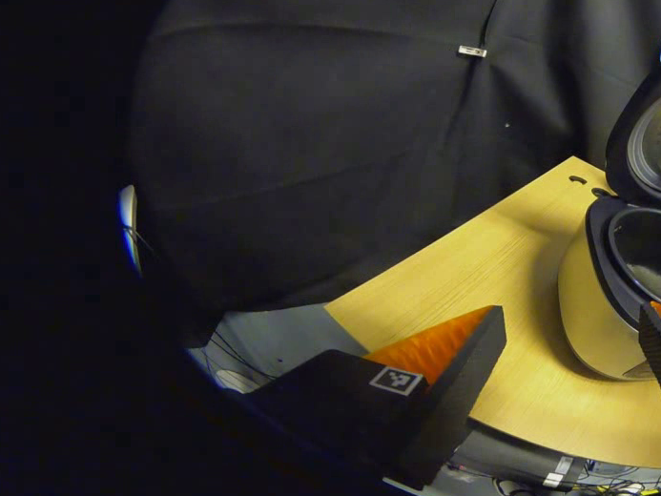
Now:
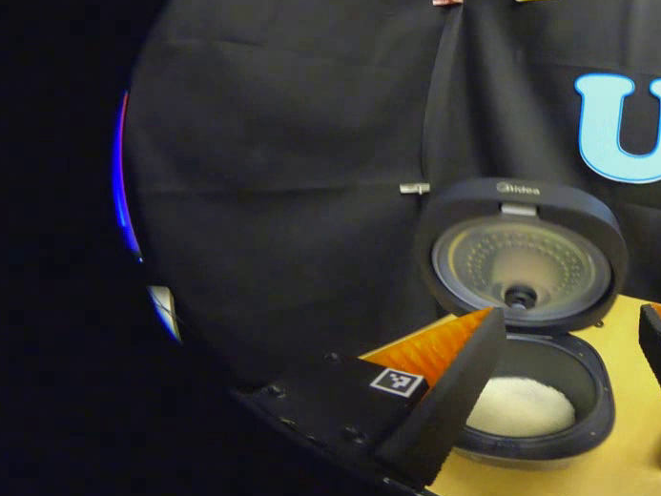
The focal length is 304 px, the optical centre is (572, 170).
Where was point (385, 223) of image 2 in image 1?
[432, 82]
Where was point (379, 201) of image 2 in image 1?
[434, 57]
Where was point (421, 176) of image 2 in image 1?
[479, 43]
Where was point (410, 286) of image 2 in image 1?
[429, 159]
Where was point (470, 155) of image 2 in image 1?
[540, 34]
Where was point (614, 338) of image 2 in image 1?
out of view
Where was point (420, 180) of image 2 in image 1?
[478, 46]
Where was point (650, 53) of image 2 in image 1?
out of view
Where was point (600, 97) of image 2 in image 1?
out of view
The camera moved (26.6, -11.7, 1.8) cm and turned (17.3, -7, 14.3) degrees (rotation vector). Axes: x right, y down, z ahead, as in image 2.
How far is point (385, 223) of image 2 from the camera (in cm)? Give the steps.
Match in image 1: (432, 82)
Lens distortion: too large to triangulate
Depth ≈ 81.5 cm
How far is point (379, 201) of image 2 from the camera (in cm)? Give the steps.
Match in image 1: (434, 57)
Lens distortion: too large to triangulate
Depth ≈ 79.0 cm
